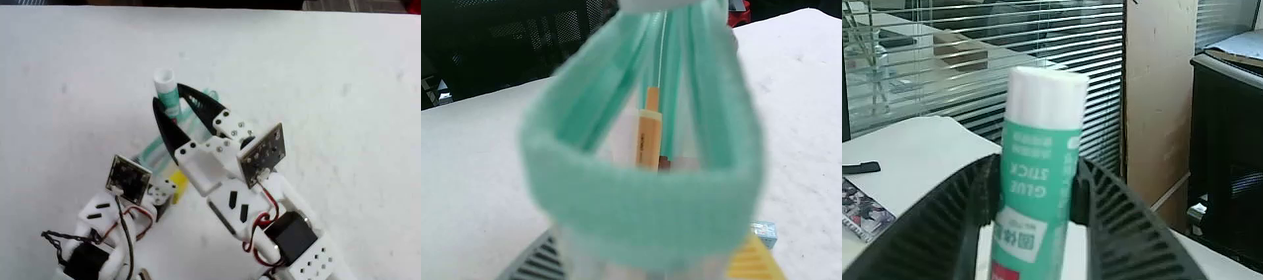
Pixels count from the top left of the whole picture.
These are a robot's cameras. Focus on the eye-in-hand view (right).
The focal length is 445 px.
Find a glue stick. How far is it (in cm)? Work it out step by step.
Pixel: (1035, 197)
Edge pixels: (1001, 199), (1069, 208)
Apparent size = sqrt((1069 - 1001)^2 + (208 - 199)^2) = 69 px
True size ≈ 2.0 cm
Depth = focal length * true size / apparent size = 445 * 2.0 / 69 = 12.9 cm
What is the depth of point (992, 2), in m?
0.881
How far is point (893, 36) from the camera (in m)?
0.747
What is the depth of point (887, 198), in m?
0.535
